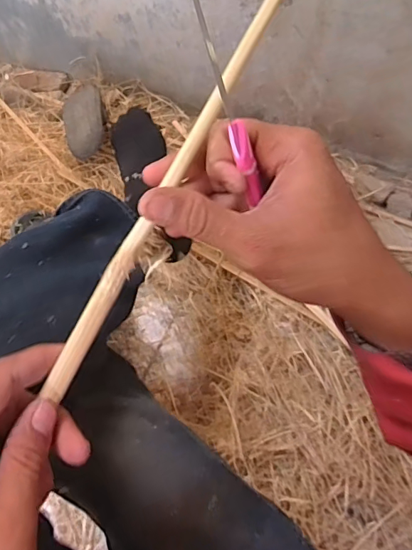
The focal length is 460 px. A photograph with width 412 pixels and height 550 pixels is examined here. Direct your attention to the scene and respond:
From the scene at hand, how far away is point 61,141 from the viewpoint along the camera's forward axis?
1.15 metres

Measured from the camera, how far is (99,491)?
0.46m

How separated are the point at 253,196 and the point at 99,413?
0.937 feet

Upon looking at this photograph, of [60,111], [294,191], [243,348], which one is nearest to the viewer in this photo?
[294,191]

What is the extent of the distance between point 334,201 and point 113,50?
1152 mm

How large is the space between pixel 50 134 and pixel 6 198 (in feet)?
0.76

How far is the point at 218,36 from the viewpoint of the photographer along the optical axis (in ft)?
3.40

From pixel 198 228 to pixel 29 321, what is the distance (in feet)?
0.66

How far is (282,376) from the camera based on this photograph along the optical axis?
3.051 ft

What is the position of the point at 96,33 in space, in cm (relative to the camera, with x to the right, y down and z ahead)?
(-29.8, -67.6, 114.6)

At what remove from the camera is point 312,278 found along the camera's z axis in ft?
0.81

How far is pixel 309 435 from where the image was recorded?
884 mm

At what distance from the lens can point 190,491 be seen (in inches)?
18.17

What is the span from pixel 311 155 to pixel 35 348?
0.580 ft

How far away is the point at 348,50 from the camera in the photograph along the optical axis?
982mm

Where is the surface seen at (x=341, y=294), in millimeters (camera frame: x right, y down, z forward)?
(64, 5, 252)

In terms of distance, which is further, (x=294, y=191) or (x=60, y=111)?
(x=60, y=111)

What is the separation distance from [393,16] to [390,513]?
85.6 cm

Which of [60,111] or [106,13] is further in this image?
[60,111]

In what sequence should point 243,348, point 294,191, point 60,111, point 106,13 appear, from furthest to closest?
point 60,111
point 106,13
point 243,348
point 294,191

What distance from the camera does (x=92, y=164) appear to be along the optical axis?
1.10 metres

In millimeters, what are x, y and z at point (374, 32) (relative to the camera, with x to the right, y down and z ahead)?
(343, -501, 933)
